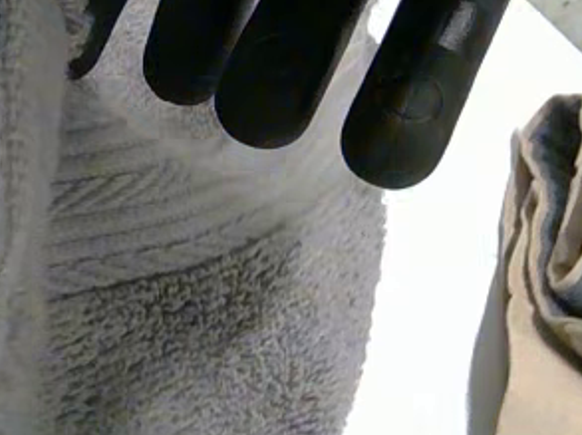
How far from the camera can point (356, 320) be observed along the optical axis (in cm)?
23.9

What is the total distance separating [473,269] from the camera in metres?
0.32

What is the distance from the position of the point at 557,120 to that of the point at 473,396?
0.19 metres

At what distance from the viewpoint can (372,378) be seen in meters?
0.24

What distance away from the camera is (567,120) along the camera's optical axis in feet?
1.33

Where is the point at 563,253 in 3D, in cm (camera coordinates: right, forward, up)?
(10.1, 32.0, -1.3)

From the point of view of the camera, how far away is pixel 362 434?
228 mm

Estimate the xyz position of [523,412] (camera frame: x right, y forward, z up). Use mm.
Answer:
(66, 245, -56)

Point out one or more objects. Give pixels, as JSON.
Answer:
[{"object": "hem", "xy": [0, 350]}]

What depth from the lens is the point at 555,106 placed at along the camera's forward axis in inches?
16.19

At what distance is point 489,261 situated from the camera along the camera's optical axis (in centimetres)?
33.7

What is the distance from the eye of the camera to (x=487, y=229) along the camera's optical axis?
35.1 cm
